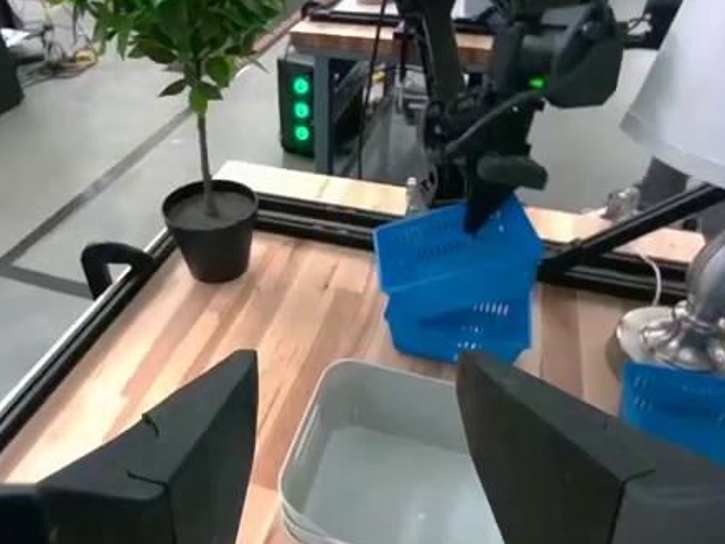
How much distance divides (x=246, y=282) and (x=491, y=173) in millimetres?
356

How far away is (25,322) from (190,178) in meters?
1.098

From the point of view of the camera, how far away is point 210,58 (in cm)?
52.1

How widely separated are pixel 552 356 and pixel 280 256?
37.5 cm

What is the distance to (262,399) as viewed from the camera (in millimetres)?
558

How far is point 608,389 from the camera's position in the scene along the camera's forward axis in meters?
0.596

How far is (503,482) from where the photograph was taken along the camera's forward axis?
8.8cm

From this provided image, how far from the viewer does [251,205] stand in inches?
27.01

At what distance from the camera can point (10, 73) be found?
122.50 inches

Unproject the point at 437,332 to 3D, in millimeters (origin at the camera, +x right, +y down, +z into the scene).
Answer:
(78, 64, 570)

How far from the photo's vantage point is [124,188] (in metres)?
2.526

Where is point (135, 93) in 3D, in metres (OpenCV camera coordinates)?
(-1.514, -1.195, 3.455)

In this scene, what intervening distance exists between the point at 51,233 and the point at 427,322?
2.182m

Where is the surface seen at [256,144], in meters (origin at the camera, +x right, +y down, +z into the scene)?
(-0.588, -0.702, 2.910)

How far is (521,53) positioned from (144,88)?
11.828 feet

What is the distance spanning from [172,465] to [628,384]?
56.3 cm

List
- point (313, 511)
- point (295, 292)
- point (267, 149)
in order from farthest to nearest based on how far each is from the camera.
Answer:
point (267, 149) > point (295, 292) > point (313, 511)

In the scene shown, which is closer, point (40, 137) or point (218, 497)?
point (218, 497)

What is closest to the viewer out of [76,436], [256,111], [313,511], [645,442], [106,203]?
[645,442]

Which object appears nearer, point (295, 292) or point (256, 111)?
point (295, 292)

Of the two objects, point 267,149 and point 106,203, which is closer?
point 106,203

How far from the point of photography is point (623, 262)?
2.443ft

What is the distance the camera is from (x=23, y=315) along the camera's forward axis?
5.963 feet
